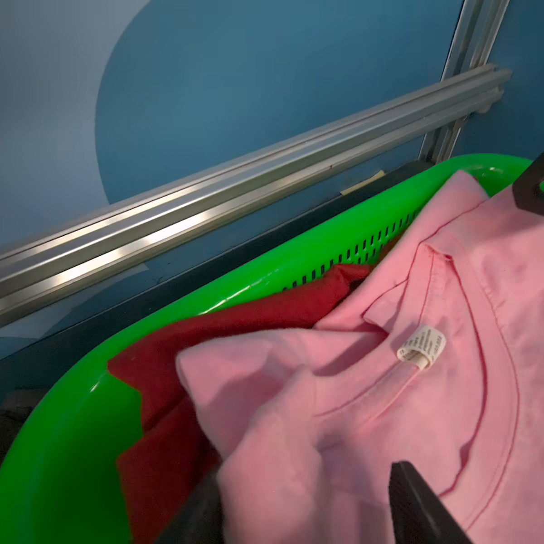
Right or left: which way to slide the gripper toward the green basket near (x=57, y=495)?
Left.
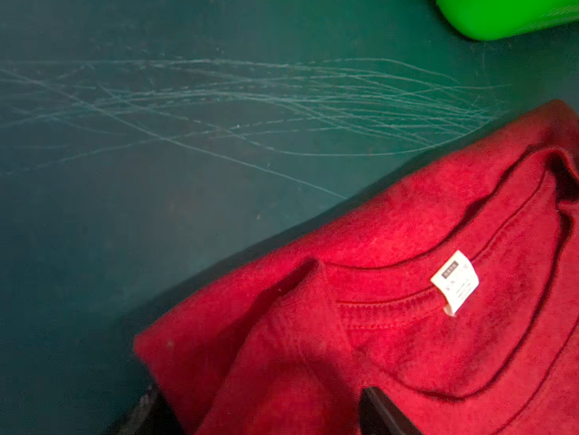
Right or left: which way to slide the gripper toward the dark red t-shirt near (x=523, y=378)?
Right.
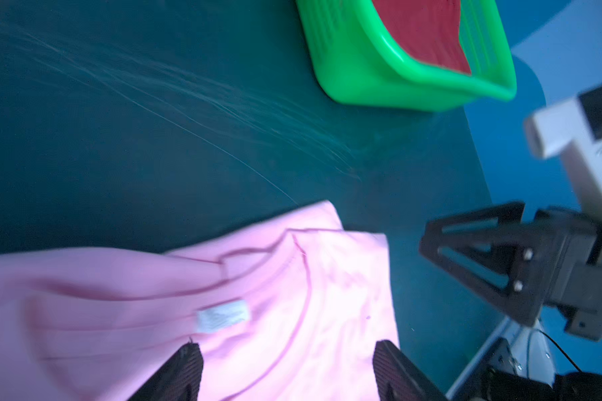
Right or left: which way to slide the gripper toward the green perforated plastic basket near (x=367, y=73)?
Right.
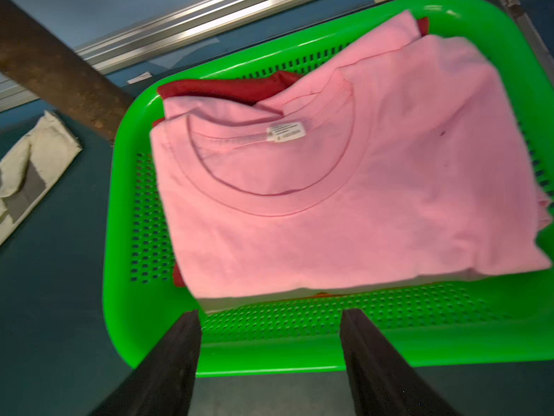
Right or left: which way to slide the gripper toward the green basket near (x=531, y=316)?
Right.
